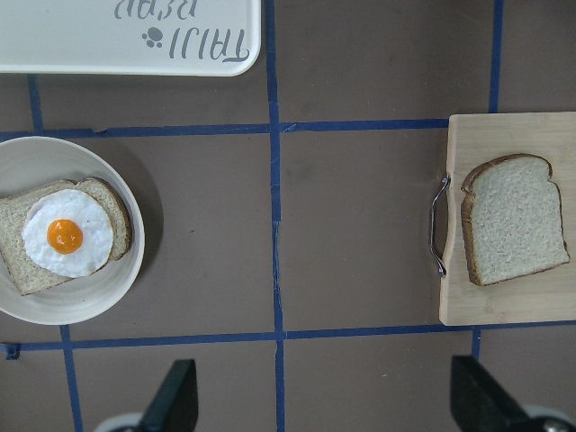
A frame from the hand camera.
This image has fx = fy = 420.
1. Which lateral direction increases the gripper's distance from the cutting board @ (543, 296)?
left
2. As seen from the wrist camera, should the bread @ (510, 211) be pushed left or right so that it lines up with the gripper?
left
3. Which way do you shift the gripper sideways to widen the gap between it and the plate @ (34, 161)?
right
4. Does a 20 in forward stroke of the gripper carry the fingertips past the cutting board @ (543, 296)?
yep
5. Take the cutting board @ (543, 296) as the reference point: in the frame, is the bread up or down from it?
up
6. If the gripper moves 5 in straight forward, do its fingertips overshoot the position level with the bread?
nope
